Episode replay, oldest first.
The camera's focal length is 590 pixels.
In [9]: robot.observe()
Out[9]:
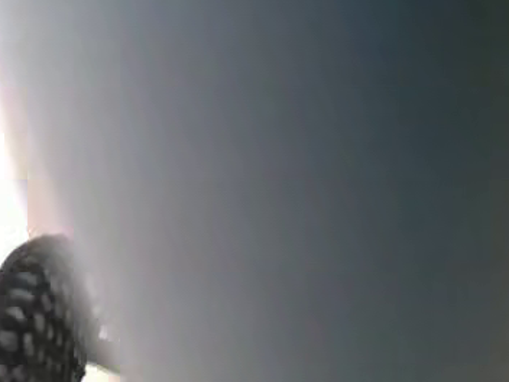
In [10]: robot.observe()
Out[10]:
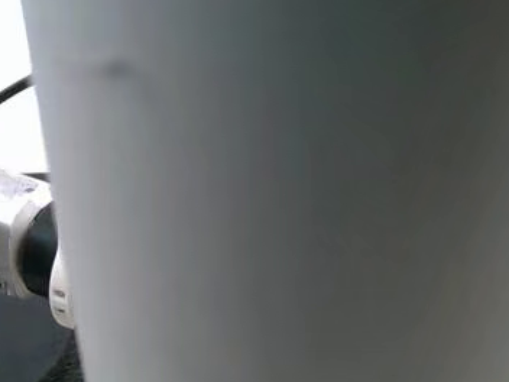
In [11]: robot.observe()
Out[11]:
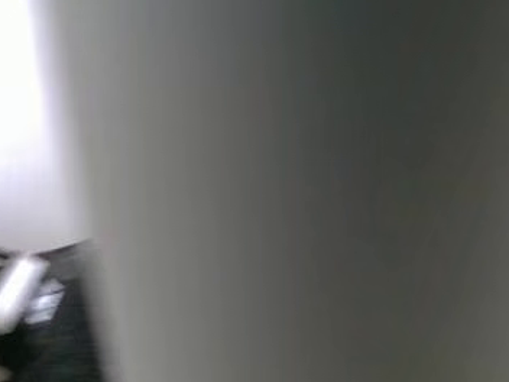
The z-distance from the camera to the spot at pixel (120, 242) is 5.9 centimeters.
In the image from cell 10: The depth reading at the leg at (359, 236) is 4.7 centimeters.
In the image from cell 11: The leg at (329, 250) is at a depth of 5.2 centimeters.
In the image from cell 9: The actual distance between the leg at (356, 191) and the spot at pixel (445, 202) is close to 0.6 centimeters.
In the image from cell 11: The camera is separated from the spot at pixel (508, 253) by 5.4 centimeters.
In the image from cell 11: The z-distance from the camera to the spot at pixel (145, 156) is 5.4 centimeters.
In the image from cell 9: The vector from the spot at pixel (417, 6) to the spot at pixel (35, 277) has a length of 5.3 centimeters.
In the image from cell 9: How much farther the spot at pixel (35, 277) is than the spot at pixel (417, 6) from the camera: 3.2 centimeters.
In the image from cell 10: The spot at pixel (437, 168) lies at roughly 4.5 centimeters from the camera.
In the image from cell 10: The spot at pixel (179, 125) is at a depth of 4.7 centimeters.
